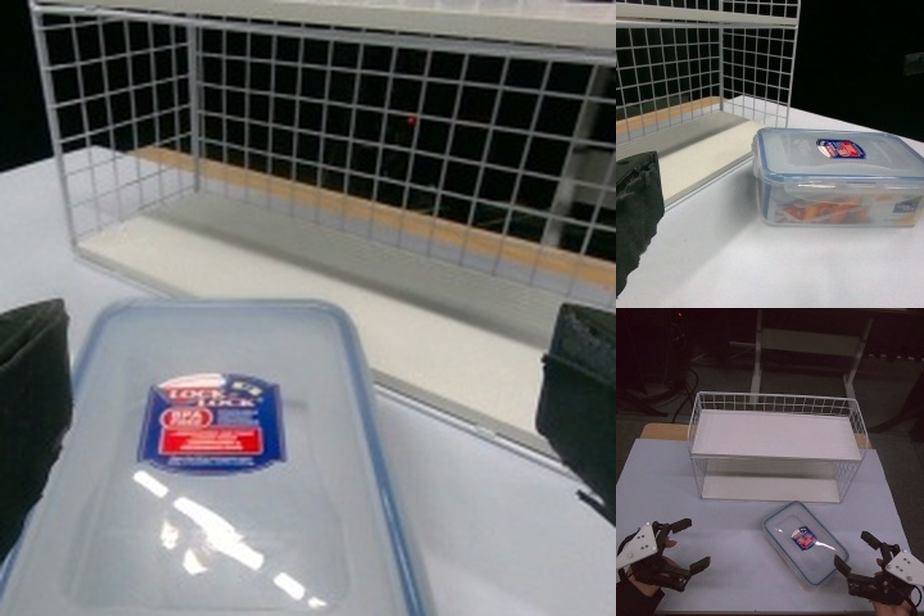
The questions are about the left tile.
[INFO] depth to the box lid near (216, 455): 200 mm
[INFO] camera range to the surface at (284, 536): 181 mm
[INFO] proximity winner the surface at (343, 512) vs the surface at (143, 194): the surface at (343, 512)
